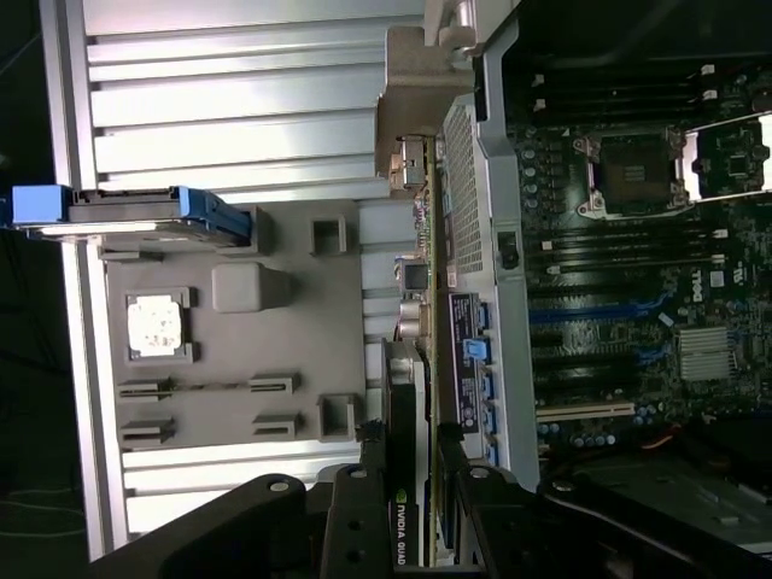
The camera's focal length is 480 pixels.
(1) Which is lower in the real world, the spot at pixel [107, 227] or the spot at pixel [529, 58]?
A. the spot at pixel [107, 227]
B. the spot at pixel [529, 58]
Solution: B
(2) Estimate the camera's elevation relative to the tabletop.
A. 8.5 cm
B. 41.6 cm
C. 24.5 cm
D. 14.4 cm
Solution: B
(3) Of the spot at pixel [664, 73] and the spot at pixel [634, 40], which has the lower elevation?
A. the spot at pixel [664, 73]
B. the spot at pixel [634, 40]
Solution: A
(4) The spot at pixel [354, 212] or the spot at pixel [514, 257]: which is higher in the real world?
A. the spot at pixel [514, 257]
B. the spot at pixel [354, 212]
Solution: A
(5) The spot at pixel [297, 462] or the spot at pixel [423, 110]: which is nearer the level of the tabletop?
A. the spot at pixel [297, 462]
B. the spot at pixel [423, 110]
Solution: A
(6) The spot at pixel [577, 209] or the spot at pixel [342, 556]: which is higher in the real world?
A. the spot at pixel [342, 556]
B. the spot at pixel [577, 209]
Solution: A
